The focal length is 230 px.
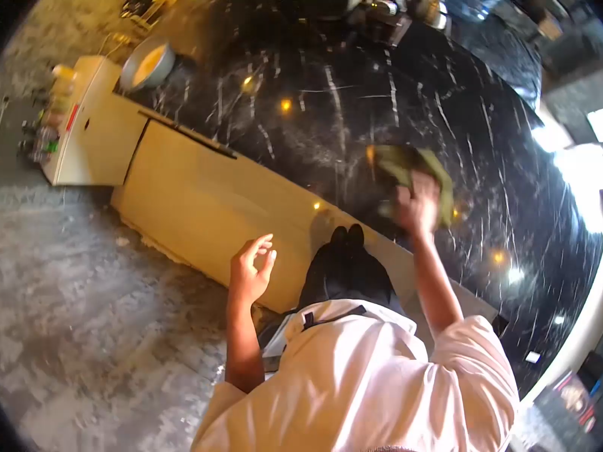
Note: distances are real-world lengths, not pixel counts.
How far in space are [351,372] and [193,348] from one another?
101.7 centimetres

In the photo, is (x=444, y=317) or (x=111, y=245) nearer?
(x=444, y=317)

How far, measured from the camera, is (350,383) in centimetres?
23.0

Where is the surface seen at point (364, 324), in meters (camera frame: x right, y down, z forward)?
(0.127, 0.201, 0.430)

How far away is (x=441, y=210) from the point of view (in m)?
0.548

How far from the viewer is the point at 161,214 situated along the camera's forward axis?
1.804 meters

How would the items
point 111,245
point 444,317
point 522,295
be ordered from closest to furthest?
point 444,317
point 522,295
point 111,245

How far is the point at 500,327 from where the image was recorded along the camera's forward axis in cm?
57.9

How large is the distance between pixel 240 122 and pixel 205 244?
4.586ft

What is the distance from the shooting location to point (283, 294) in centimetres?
160.7

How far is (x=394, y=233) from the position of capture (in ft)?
1.896

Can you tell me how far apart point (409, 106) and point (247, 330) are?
0.700m

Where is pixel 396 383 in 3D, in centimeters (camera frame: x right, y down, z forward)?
(11.0, 18.5, 20.9)

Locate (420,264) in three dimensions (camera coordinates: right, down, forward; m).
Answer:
(0.275, 0.090, 0.484)

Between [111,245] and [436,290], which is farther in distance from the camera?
[111,245]

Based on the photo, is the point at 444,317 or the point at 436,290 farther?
the point at 436,290

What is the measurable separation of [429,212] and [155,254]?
73.70 inches

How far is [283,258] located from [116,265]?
1182 mm

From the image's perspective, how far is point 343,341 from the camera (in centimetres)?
34.5

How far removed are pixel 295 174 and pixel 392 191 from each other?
0.260 metres

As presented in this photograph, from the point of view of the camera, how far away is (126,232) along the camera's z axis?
1.701 metres

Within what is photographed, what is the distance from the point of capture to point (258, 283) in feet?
1.406

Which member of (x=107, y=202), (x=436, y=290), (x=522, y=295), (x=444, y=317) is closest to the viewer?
(x=444, y=317)
